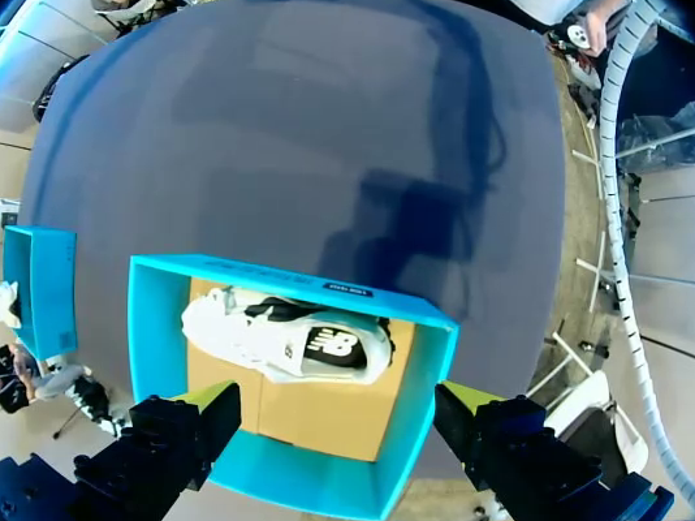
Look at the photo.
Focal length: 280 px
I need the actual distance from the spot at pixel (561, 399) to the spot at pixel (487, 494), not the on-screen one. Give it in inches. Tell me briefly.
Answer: About 31.7 inches.
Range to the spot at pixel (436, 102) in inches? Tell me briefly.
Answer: The depth is 14.7 inches.
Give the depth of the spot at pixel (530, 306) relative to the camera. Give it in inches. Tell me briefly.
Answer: 14.5 inches, roughly.
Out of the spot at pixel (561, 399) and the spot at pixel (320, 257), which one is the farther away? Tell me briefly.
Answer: The spot at pixel (561, 399) is further.
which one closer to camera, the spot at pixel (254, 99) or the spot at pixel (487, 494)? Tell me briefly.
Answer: The spot at pixel (254, 99), it seems.
